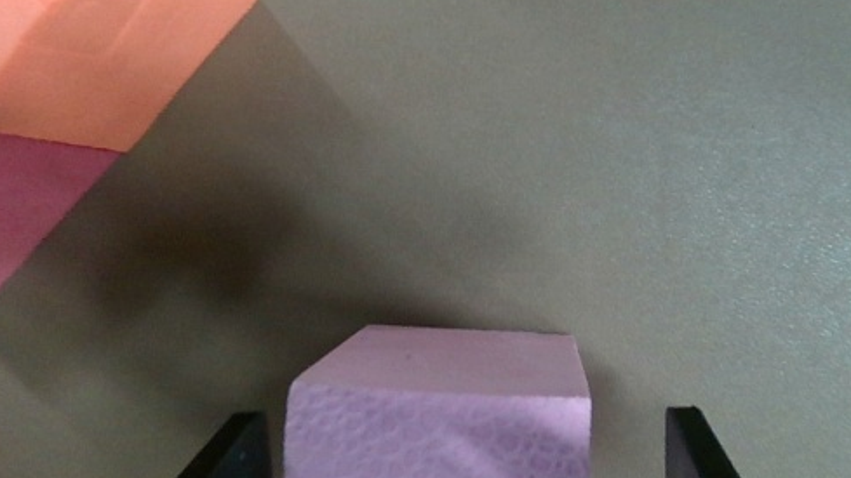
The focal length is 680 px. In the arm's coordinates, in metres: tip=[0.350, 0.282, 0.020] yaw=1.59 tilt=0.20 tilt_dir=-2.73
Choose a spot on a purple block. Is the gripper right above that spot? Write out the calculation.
Purple block: pixel (437, 440)
Going straight down, the gripper lands at: (469, 423)
Error right in the image ≈ -0.001 m
Error up in the image ≈ 0.007 m, after correcting for the viewing angle (in raw pixels, the point is below the landing spot)
Image right, in the arm's axes = (cos(yaw), sin(yaw)) = (cos(1.59), sin(1.59)) = (-0.019, 1.000)
Image up, in the arm's axes = (-sin(yaw), cos(yaw)) = (-1.000, -0.019)
Move = error right * image right + error up * image up = -0.001 * (-0.019, 1.000) + 0.007 * (-1.000, -0.019) = (-0.007, -0.001) m
New position = tip + move = (0.350, 0.282) + (-0.007, -0.001) = (0.343, 0.281) m
Length of the move = sqrt((-0.007)^2 + (-0.001)^2) = 0.007 m
Lined up (within 0.02 m)? 0.007 < 0.02, so yes
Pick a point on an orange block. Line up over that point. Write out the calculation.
Orange block: pixel (89, 6)
Going straight down, the gripper lands at: (469, 423)
Error right in the image ≈ -0.082 m
Error up in the image ≈ 0.099 m
Image right, in the arm's axes = (cos(yaw), sin(yaw)) = (cos(1.59), sin(1.59)) = (-0.019, 1.000)
Image up, in the arm's axes = (-sin(yaw), cos(yaw)) = (-1.000, -0.019)
Move = error right * image right + error up * image up = -0.082 * (-0.019, 1.000) + 0.099 * (-1.000, -0.019) = (-0.097, -0.084) m
New position = tip + move = (0.350, 0.282) + (-0.097, -0.084) = (0.253, 0.198) m
Length of the move = sqrt((-0.097)^2 + (-0.084)^2) = 0.128 m
Lined up before the move (within 0.02 m)? 0.128 >= 0.02, so no
